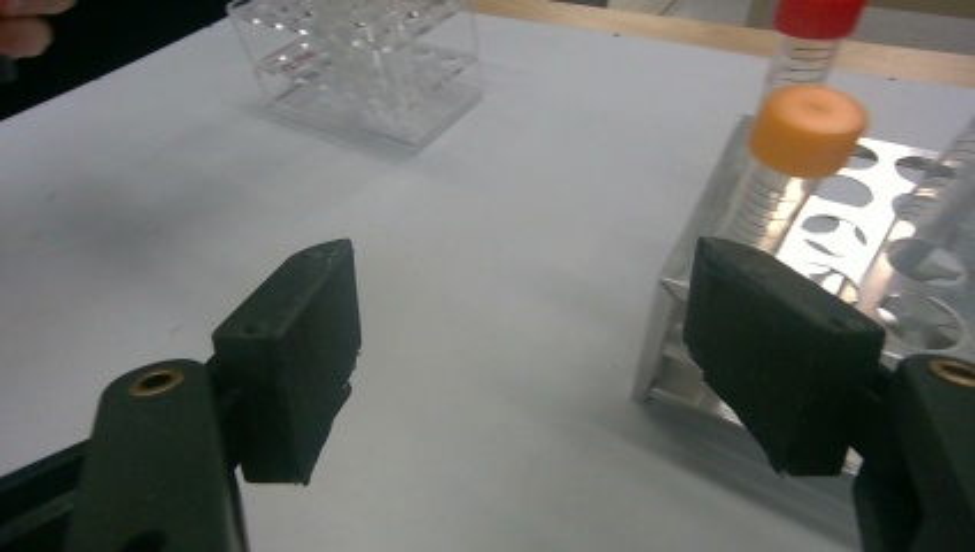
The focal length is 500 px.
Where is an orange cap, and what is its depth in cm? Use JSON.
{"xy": [810, 123], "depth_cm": 10.4}
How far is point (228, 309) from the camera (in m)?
0.25
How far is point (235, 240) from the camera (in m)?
0.29
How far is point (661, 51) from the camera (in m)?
0.40
